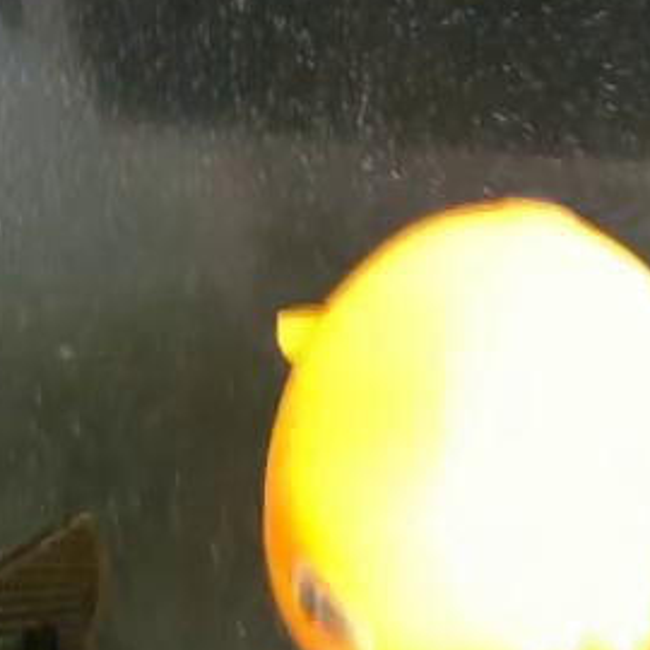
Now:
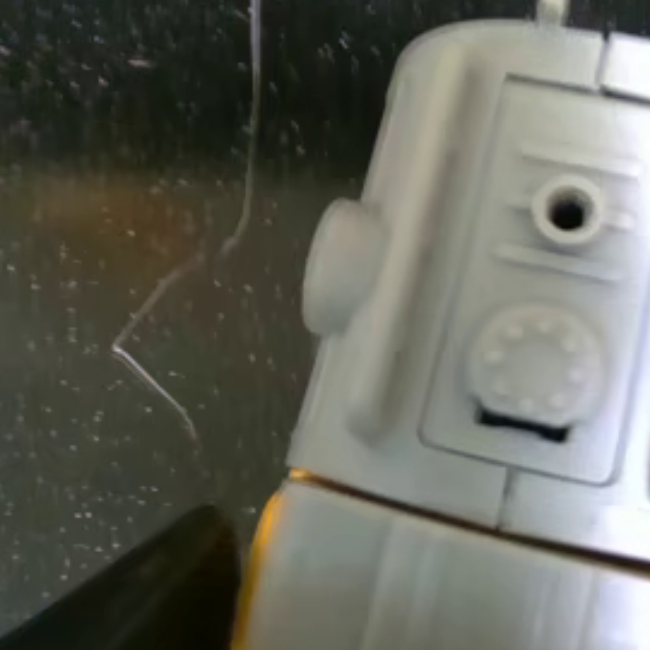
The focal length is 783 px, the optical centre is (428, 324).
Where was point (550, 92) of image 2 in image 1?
out of view
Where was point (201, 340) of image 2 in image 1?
out of view
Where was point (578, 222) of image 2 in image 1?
out of view
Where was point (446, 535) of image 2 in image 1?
out of view
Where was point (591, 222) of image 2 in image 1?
out of view
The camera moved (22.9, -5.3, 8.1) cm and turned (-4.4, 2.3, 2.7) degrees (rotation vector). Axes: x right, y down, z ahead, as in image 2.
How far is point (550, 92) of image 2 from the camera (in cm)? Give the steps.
Match in image 1: out of view, so can't triangulate
Estimated depth ≈ 7.7 cm
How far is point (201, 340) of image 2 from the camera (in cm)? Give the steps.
Match in image 1: out of view, so can't triangulate
Estimated depth ≈ 14.6 cm
